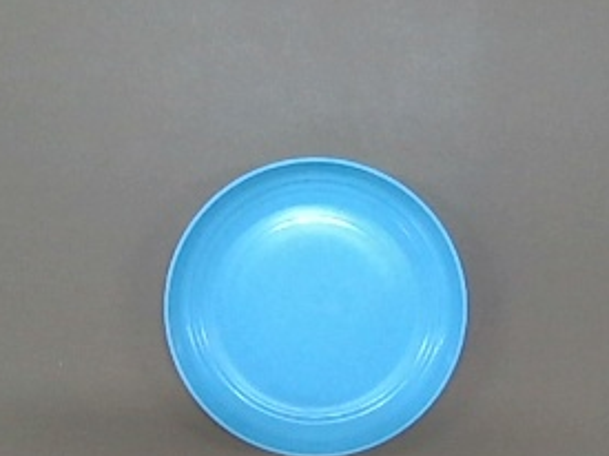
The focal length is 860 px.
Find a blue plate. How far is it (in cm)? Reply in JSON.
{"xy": [315, 284], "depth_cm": 58.1}
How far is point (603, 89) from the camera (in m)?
0.581
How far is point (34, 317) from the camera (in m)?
0.586
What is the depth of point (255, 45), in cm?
57.8
